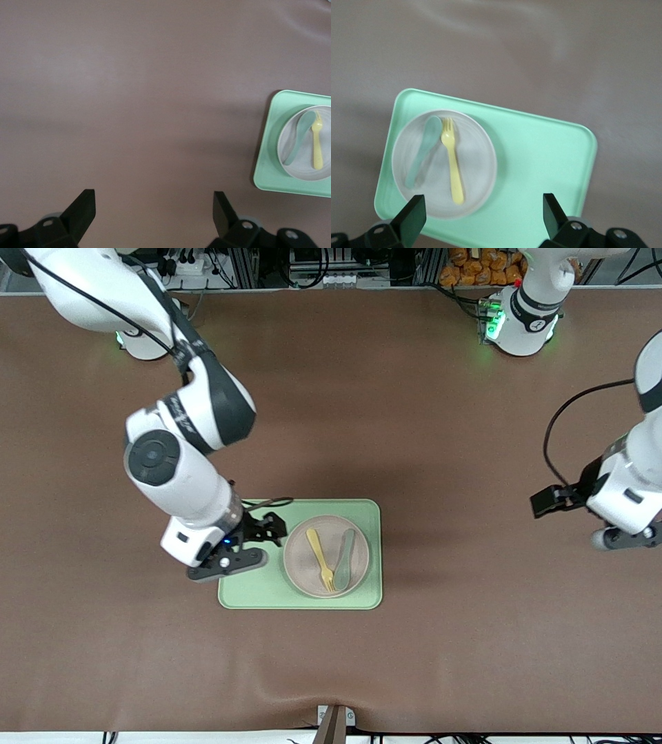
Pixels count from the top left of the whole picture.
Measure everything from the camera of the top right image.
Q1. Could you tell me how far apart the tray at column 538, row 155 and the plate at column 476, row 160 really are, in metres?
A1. 0.112 metres

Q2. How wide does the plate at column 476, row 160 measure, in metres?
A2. 0.197 metres

